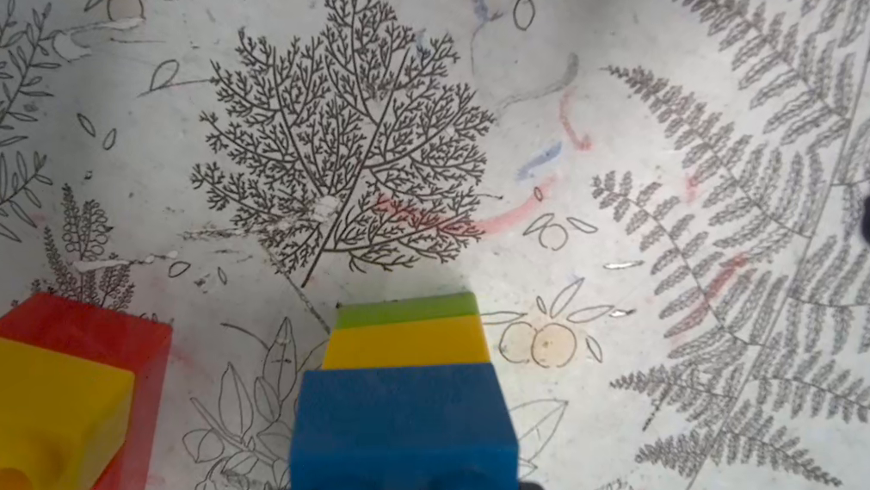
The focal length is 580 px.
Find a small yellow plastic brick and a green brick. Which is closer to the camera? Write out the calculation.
Small yellow plastic brick: pixel (11, 418), depth: about 9.6 cm
Green brick: pixel (441, 306), depth: about 12.7 cm
Comparison: 9.6 < 12.7
Closer: small yellow plastic brick
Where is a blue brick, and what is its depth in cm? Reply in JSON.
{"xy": [407, 446], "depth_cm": 7.9}
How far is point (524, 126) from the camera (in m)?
0.122
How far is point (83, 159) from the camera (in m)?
0.125
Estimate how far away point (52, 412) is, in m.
0.099
